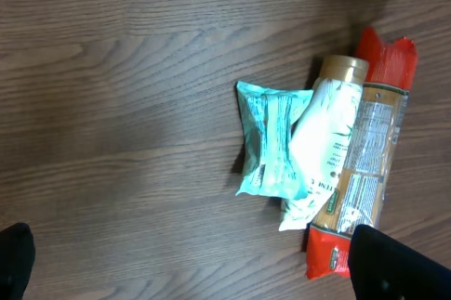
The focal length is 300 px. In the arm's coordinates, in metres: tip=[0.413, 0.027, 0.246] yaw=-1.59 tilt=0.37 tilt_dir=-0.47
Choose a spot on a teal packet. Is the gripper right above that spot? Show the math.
Teal packet: at (271, 108)
Where the gripper would land: (149, 136)
Gap right in the image: about 0.129 m
Gap up in the image: about 0.033 m
Image right, in the arm's axes = (cos(yaw), sin(yaw)) = (cos(-1.59), sin(-1.59)) = (-0.019, -1.000)
Image up, in the arm's axes = (-sin(yaw), cos(yaw)) = (1.000, -0.019)
Move = gap right * image right + gap up * image up = 0.129 * (-0.019, -1.000) + 0.033 * (1.000, -0.019) = (0.031, -0.130) m
Goal = tip + move = (0.413, 0.027) + (0.031, -0.130) = (0.444, -0.103) m
Distance to move = sqrt(0.031^2 + (-0.130)^2) = 0.134 m
Lined up (within 0.02 m)? 0.134 >= 0.02, so no
